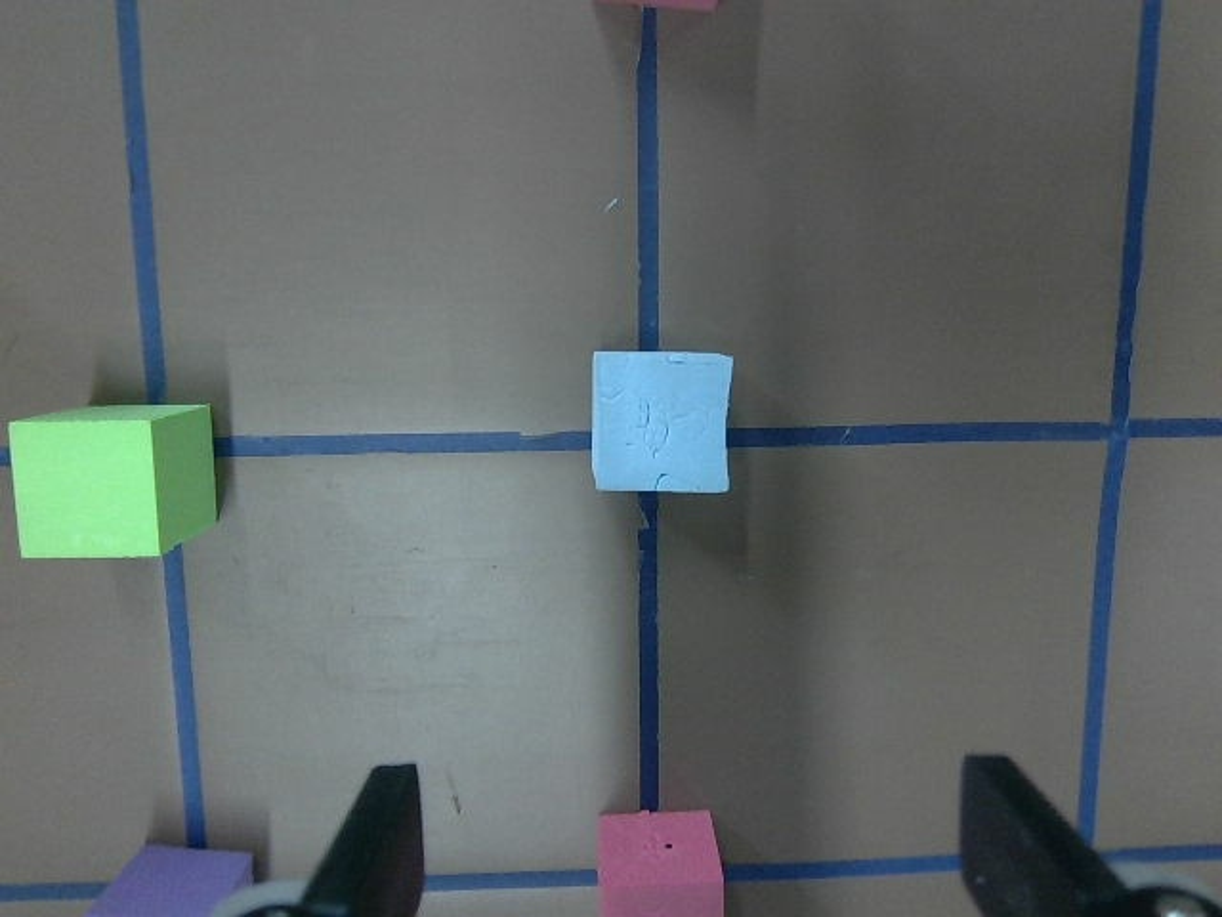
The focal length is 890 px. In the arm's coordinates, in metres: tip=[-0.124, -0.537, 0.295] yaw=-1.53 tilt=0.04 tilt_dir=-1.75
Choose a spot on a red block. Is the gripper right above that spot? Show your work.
Red block: at (659, 860)
Spot straight below the gripper: (623, 506)
Offset right in the image ≈ 0.013 m
Offset up in the image ≈ -0.171 m
Image right, in the arm's axes = (cos(yaw), sin(yaw)) = (cos(-1.53), sin(-1.53)) = (0.041, -0.999)
Image up, in the arm's axes = (-sin(yaw), cos(yaw)) = (0.999, 0.041)
Move = offset right * image right + offset up * image up = 0.013 * (0.041, -0.999) + (-0.171) * (0.999, 0.041) = (-0.170, -0.020) m
Target = tip + move = (-0.124, -0.537) + (-0.170, -0.020) = (-0.294, -0.557) m
Length of the move = sqrt((-0.170)^2 + (-0.020)^2) = 0.171 m
Lined up (within 0.02 m)? 0.171 >= 0.02, so no
